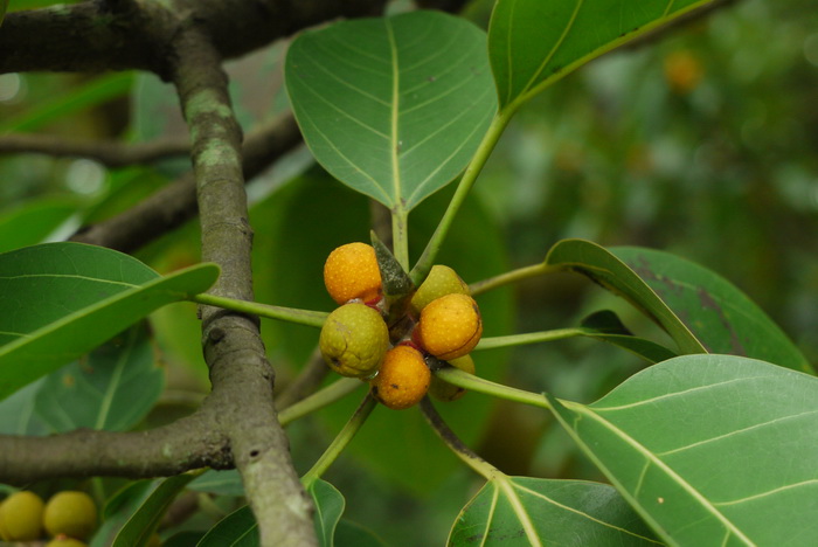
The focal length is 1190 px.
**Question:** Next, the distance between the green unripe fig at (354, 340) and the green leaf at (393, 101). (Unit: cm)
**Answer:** My estimate is 9.1 centimetres.

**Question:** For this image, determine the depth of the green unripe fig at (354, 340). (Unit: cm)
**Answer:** The camera is 23.7 centimetres from the green unripe fig at (354, 340).

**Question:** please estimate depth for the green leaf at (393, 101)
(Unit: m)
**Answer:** Maybe 0.307 metres.

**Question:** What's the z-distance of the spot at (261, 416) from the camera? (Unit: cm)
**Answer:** I'd estimate 21.5 centimetres.

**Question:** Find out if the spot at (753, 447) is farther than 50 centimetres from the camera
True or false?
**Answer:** false

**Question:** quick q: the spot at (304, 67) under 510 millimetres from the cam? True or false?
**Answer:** true

